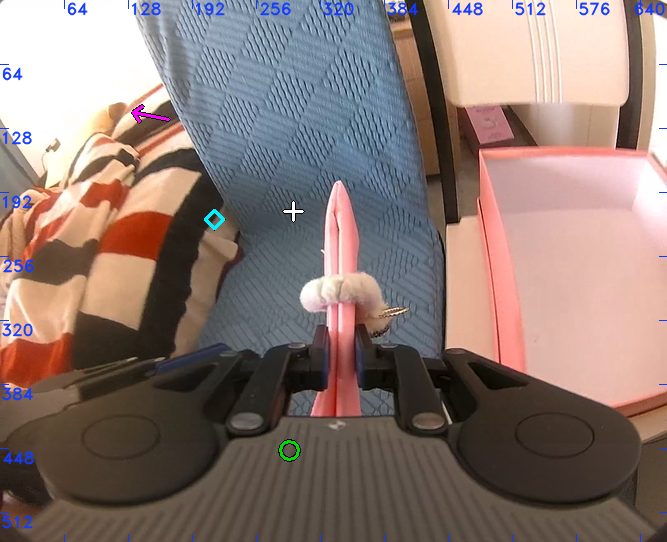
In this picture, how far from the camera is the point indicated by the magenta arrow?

Around 959mm.

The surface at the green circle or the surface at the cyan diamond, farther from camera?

The surface at the cyan diamond, I'd say.

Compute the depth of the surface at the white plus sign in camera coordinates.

Approximately 520mm.

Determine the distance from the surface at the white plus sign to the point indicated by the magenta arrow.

Around 1034mm, point to point.

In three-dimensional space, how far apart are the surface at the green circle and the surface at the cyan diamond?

Around 540mm.

